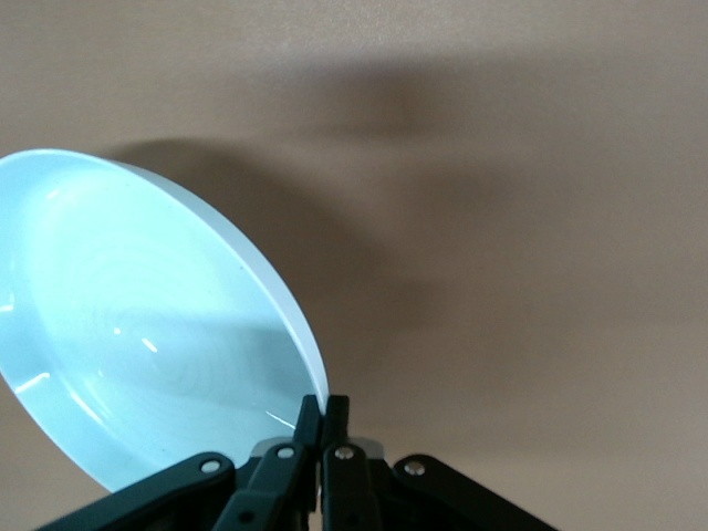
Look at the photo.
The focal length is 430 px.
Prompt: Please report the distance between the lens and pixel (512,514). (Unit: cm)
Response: about 9.3 centimeters

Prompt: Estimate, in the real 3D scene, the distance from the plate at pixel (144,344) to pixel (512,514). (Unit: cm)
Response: about 16.1 centimeters

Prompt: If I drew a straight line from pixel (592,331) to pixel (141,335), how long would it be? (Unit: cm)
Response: about 23.1 centimeters

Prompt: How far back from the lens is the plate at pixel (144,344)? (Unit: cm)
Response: about 18.9 centimeters

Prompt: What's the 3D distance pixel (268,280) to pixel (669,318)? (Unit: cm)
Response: about 21.8 centimeters

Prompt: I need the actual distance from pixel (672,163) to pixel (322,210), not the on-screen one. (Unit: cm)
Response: about 16.4 centimeters

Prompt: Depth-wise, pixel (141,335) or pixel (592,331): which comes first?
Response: pixel (141,335)

